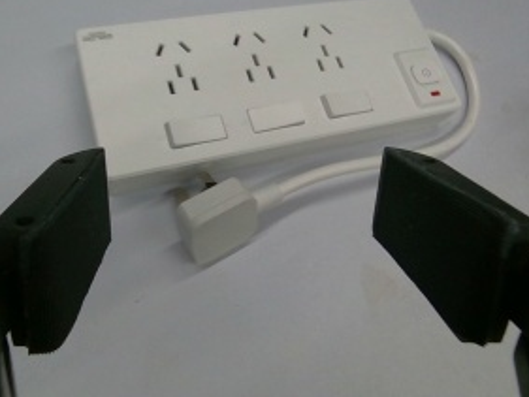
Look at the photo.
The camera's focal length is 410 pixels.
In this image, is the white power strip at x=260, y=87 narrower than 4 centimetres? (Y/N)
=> N
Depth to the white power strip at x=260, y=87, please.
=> In camera coordinates, the white power strip at x=260, y=87 has a depth of 218 millimetres.
